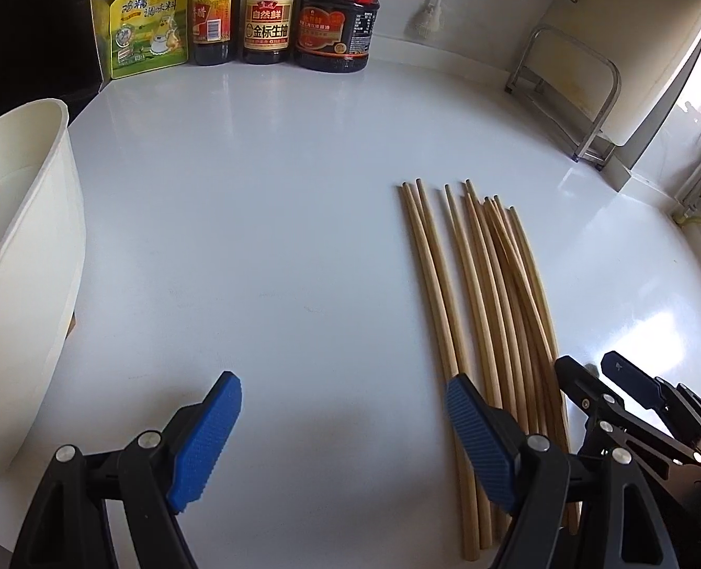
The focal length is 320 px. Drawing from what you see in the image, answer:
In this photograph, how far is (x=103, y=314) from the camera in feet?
0.447

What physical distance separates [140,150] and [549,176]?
417mm

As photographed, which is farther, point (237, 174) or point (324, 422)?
point (237, 174)

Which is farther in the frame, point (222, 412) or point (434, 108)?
point (434, 108)

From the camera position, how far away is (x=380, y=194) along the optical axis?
22.1 centimetres

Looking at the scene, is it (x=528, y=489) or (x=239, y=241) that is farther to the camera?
(x=239, y=241)

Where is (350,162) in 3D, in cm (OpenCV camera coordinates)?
(0.0, -9.4, 23.6)

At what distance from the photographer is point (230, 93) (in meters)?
0.283

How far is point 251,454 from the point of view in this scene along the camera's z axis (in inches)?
4.66

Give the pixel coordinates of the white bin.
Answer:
(32, 277)

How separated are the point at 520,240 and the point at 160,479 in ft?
0.843

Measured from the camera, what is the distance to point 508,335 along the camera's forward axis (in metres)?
0.169

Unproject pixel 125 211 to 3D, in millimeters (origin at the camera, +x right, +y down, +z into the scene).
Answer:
(-153, -51, 176)

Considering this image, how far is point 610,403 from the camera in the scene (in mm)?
106

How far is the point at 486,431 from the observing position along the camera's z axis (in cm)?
8.1

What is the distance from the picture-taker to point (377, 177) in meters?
0.231

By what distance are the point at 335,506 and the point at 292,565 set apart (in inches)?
1.35

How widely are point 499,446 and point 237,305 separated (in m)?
0.133
